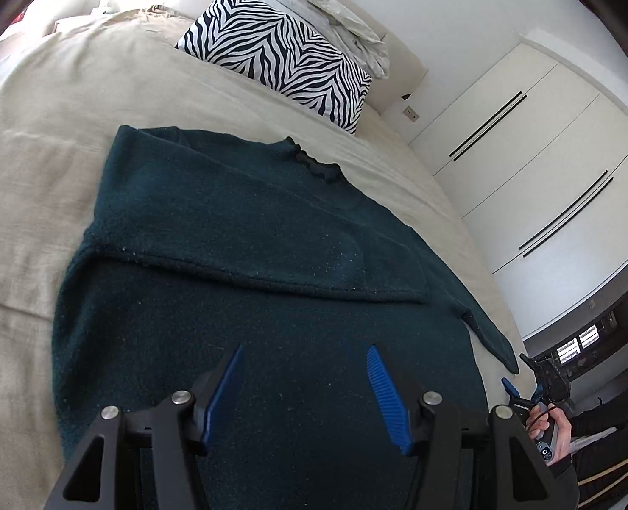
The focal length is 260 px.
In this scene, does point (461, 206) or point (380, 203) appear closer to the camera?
point (380, 203)

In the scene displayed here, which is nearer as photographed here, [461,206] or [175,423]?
[175,423]

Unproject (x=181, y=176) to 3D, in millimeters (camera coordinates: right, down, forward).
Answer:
(-119, -74, 208)

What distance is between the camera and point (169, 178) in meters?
0.20

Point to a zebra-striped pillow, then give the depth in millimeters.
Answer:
[280,57], 601 millimeters

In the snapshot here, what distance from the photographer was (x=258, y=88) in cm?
55.0

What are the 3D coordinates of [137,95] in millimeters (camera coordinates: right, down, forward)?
(-236, -226, 245)

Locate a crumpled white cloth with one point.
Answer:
(348, 23)

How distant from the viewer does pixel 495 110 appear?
167.9 cm

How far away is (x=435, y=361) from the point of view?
0.961 ft

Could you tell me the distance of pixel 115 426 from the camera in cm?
4.7

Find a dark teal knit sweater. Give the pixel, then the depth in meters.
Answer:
(238, 256), 0.195 meters

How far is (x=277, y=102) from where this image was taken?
54.3 centimetres

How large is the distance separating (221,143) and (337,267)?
0.646 ft

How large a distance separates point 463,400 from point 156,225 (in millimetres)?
423

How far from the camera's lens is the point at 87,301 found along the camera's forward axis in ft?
0.33

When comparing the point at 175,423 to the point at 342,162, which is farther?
the point at 342,162

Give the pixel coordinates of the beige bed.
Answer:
(30, 134)

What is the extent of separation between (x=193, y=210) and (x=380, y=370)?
0.596 feet

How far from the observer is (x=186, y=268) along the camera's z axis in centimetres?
16.0

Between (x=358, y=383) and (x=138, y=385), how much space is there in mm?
166
